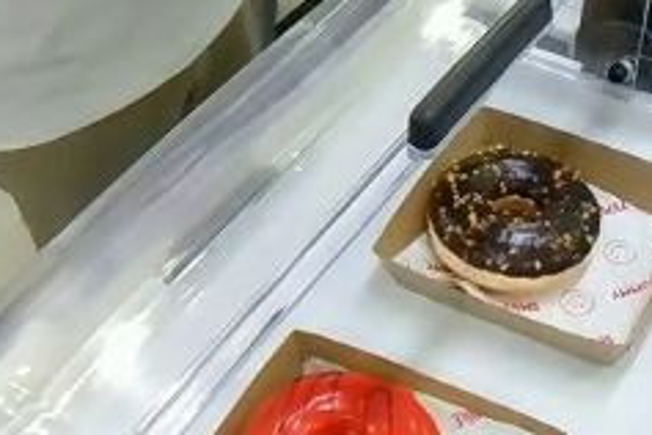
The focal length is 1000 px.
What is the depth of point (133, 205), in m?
0.326
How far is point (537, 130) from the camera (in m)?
0.569
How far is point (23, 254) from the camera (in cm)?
162.5
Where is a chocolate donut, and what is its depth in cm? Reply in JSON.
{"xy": [510, 213], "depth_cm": 52.2}
